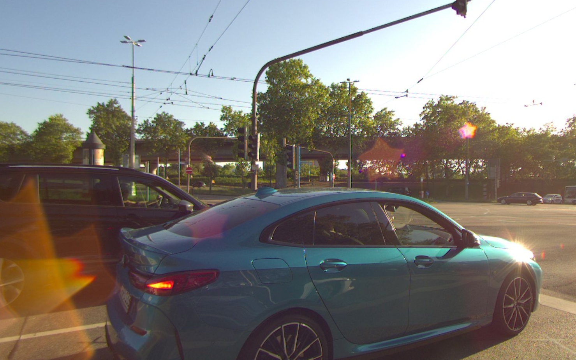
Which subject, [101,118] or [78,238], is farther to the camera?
[101,118]

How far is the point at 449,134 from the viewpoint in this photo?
69432 mm

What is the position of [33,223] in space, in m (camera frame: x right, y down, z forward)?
(-2.89, 0.48, 4.59)

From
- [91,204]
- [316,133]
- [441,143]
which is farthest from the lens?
[441,143]

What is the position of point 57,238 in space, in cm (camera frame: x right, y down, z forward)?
(-275, 67, 478)

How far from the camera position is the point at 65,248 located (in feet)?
15.6

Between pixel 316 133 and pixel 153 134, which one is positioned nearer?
pixel 316 133

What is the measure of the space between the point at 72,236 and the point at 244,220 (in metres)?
3.21

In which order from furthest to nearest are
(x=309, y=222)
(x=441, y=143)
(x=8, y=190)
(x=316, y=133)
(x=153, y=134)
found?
(x=153, y=134) > (x=441, y=143) > (x=316, y=133) > (x=8, y=190) > (x=309, y=222)

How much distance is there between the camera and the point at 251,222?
262 centimetres

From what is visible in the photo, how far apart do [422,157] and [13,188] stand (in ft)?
233

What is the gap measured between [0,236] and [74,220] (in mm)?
720

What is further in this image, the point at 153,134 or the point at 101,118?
the point at 153,134

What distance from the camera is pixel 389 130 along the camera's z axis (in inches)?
2989

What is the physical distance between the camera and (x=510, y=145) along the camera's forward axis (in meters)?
64.2

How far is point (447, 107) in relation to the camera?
6655 centimetres

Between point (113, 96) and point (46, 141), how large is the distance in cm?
1706

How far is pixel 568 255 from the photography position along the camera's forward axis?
7.86 metres

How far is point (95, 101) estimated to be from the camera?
236 ft

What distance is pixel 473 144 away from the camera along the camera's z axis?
63281 mm

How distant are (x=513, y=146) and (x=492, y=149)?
3154mm

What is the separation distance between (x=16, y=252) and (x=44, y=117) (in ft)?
276

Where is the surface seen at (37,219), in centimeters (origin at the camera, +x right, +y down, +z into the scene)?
(-287, 44, 462)
